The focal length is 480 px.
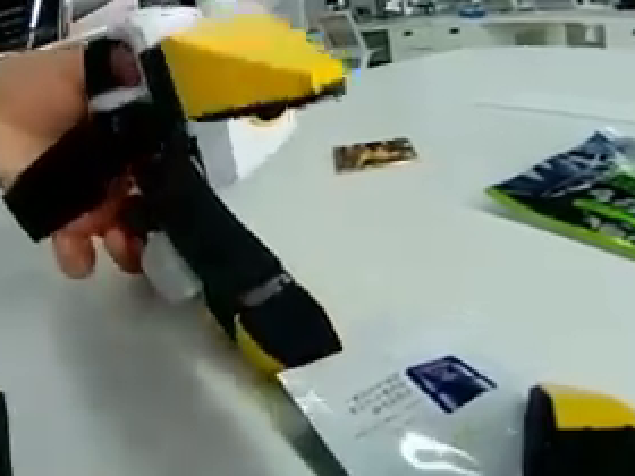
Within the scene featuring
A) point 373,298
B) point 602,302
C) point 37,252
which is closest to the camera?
point 602,302

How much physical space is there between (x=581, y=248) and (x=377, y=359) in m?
0.112

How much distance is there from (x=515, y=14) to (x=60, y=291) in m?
2.907

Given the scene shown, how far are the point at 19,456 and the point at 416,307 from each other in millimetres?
156

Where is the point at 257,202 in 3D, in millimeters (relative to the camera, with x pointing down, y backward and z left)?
(-23, -316, 40)

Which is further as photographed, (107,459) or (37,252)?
(37,252)

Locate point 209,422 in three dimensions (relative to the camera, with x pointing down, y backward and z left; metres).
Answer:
(0.060, -0.142, 0.033)

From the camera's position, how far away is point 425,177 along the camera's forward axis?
0.305 meters

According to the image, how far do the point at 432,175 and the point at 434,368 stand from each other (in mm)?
186

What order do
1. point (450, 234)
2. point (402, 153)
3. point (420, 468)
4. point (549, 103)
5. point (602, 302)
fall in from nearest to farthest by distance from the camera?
point (420, 468), point (602, 302), point (450, 234), point (402, 153), point (549, 103)

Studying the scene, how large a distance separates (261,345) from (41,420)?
87 mm

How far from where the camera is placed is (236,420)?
0.465 feet

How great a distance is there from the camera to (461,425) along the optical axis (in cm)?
12.3

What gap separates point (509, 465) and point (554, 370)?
0.041 m

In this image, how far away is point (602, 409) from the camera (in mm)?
87

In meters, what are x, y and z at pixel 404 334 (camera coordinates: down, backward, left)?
(0.035, -0.168, -0.032)

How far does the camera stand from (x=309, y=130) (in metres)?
0.486

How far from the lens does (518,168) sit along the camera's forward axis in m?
0.294

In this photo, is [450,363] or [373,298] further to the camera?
[373,298]

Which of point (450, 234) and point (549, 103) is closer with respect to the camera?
point (450, 234)

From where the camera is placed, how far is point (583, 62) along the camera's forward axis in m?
0.661

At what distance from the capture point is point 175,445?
133 millimetres

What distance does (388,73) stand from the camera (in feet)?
2.558
